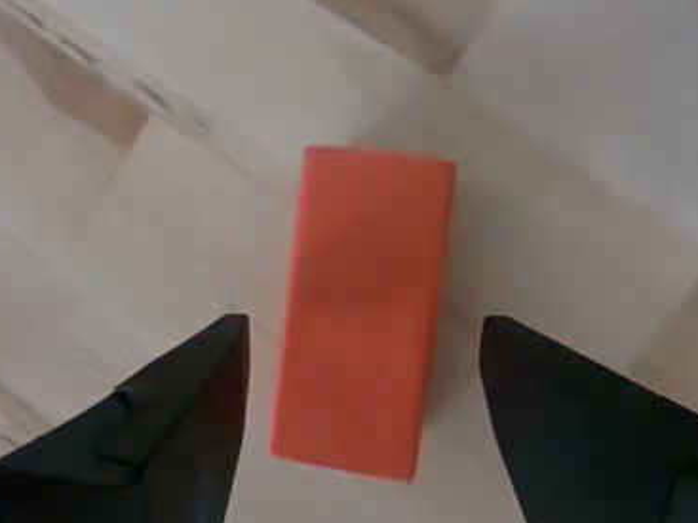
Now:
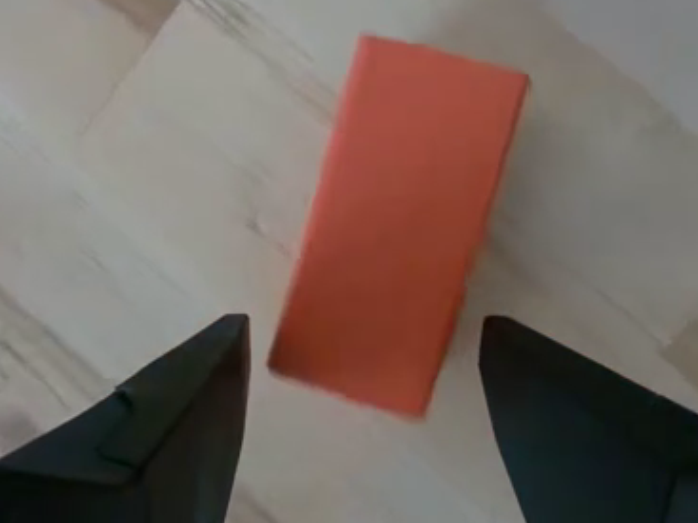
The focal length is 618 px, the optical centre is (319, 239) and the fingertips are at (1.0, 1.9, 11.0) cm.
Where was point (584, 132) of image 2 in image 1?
[518, 199]
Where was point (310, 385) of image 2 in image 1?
[304, 461]
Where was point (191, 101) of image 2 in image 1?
[166, 204]
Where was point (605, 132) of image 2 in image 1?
[536, 198]
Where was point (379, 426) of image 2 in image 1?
[365, 496]
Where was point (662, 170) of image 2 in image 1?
[591, 227]
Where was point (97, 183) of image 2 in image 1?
[86, 283]
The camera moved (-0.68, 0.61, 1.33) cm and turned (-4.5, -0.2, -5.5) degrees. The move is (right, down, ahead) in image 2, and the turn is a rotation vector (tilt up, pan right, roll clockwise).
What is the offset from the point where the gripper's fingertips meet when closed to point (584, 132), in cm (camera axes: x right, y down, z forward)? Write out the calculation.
Match in image 1: (518, 199)
Lens distortion: small
With the camera's turn undone = (518, 199) rotated by (4.5, 0.2, 5.5) degrees = (527, 170)
Disparity in x = 527 − 584 = -57 px
Pixels from centre = 527 − 319 = 208 px
Depth = (focal length × move right − pixels from centre × move ahead) / disparity = (618 × (-0.68) − 208 × 1.33) / (-57) = (-420.24 − 276.64) / (-57) = -696.88 / (-57) = 12.2 cm
Right of the camera = (x − centre x) × depth / focal length = (584 − 319) × 12.2 / 618 = 5.2 cm
Down from the camera = (y − centre y) × depth / focal length = (132 − 239) × 12.2 / 618 = -2.1 cm
From the fingertips = (right, down, depth) − fingertips = (5.2, -2.1, 12.2) − (1.0, 1.9, 11.0) = (4.2, -4.0, 1.2) cm
Would closing now pinch that exact spot? no
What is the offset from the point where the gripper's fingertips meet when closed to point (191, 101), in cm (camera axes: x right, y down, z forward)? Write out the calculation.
Match in image 1: (166, 204)
Lens distortion: small
With the camera's turn undone = (166, 204) rotated by (4.5, 0.2, 5.5) degrees = (173, 141)
Disparity in y = 141 − 101 = 40 px
Pixels from centre = 141 − 239 = -98 px
Depth = (focal length × move down − pixels from centre × move ahead) / disparity = (618 × 0.61 − (-98) × 1.33) / 40 = (376.98 − (-130.34)) / 40 = 507.32 / 40 = 12.7 cm
Right of the camera = (x − centre x) × depth / focal length = (191 − 319) × 12.7 / 618 = -2.6 cm
Down from the camera = (y − centre y) × depth / focal length = (101 − 239) × 12.7 / 618 = -2.8 cm
From the fingertips = (right, down, depth) − fingertips = (-2.6, -2.8, 12.7) − (1.0, 1.9, 11.0) = (-3.6, -4.7, 1.7) cm
Would closing now pinch that exact spot? no
